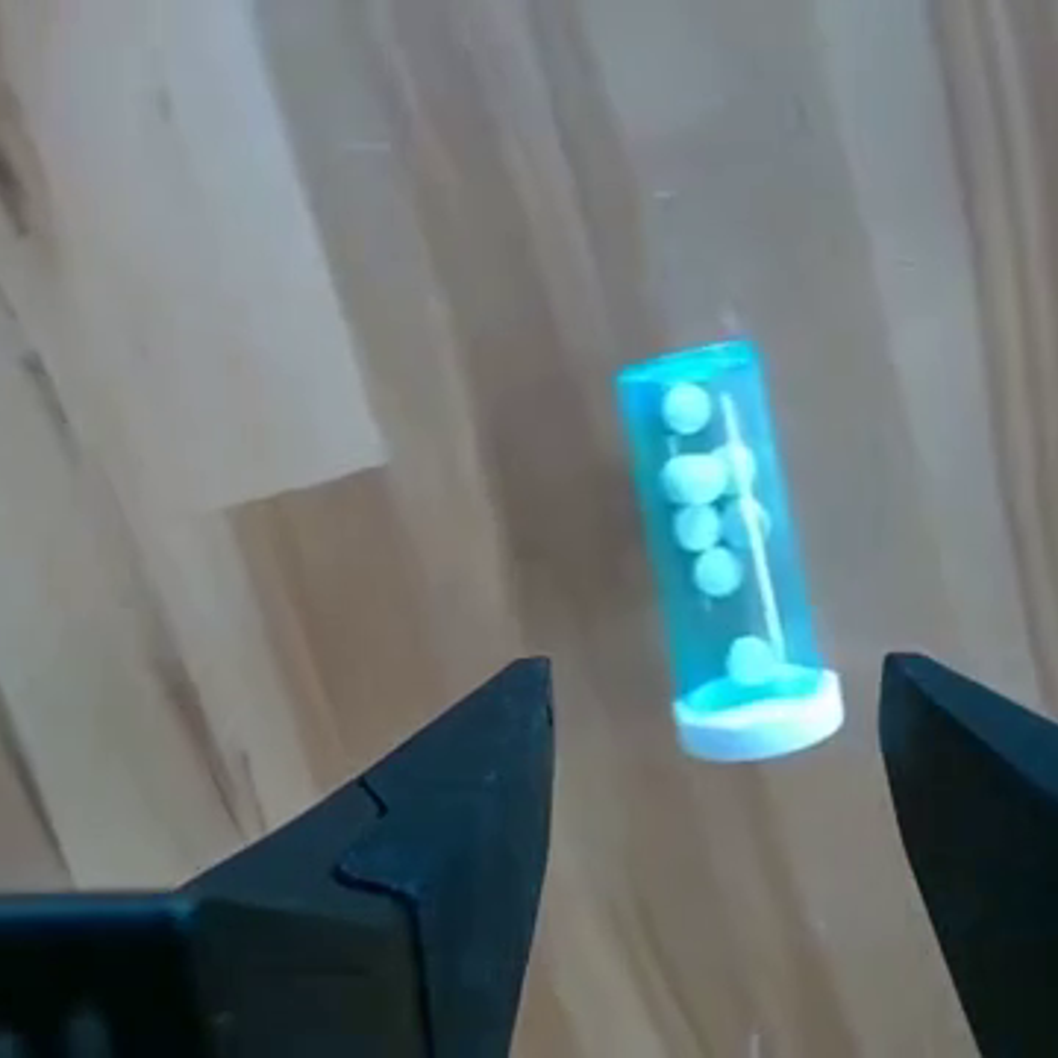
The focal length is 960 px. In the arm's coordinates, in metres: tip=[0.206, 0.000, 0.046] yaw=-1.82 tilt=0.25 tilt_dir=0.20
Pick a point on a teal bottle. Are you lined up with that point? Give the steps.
Teal bottle: at (718, 553)
Where the gripper would land: (741, 592)
Offset right in the image: about -0.005 m
Offset up in the image: about 0.007 m
Image right, in the arm's axes = (cos(yaw), sin(yaw)) = (cos(-1.82), sin(-1.82)) = (-0.247, -0.969)
Image up, in the arm's axes = (-sin(yaw), cos(yaw)) = (0.969, -0.247)
Move = offset right * image right + offset up * image up = -0.005 * (-0.247, -0.969) + 0.007 * (0.969, -0.247) = (0.008, 0.003) m
Goal = tip + move = (0.206, 0.000) + (0.008, 0.003) = (0.214, 0.003) m
Distance to move = sqrt(0.008^2 + 0.003^2) = 0.009 m
Lined up (within 0.02 m)? 0.009 < 0.02, so yes
